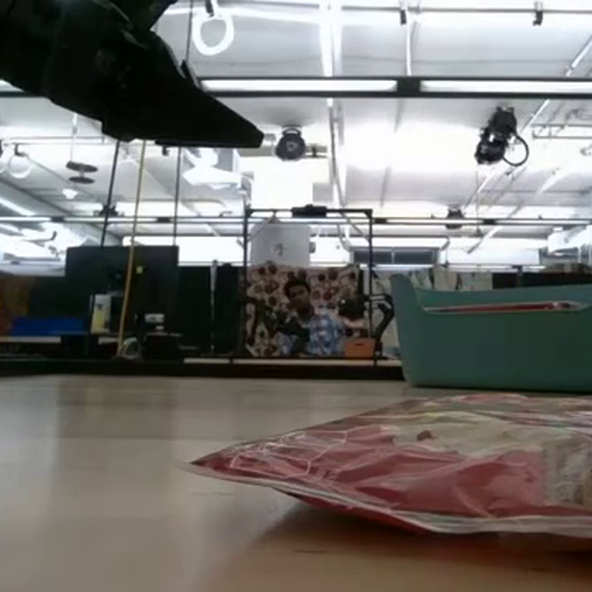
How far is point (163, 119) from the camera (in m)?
0.322
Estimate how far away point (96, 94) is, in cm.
32.4
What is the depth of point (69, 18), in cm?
25.3
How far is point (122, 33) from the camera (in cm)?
29.9
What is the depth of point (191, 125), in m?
0.328
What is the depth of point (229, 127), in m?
0.336
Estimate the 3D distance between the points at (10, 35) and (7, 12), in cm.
1.4
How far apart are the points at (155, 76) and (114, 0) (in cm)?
6.2
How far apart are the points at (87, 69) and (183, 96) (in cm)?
7.4
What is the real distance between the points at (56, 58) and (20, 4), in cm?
9.7
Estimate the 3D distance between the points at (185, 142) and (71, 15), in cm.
12.1
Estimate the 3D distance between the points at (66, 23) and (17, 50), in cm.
8.8
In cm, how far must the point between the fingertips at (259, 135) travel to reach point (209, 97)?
4.1
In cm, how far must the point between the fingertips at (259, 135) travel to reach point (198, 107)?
4.4
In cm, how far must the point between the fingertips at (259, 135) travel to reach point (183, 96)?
5.3
